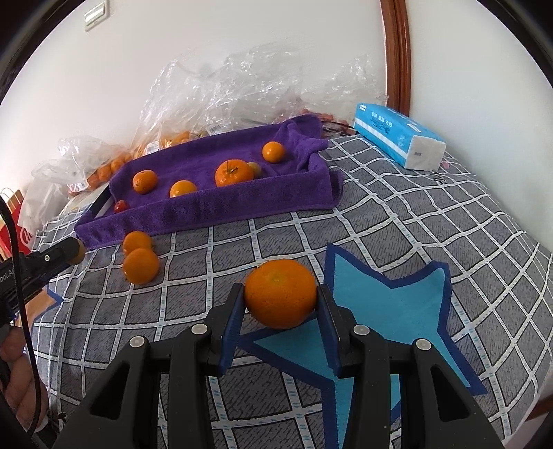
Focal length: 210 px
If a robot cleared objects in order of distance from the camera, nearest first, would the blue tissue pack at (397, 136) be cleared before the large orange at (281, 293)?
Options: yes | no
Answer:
no
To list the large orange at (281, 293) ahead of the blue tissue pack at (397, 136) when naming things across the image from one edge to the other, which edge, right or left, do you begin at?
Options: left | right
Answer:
left
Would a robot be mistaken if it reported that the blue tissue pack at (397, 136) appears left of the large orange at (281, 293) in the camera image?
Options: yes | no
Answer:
yes
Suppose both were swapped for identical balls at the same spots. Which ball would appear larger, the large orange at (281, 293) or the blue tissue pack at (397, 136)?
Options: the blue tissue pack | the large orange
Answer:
the large orange
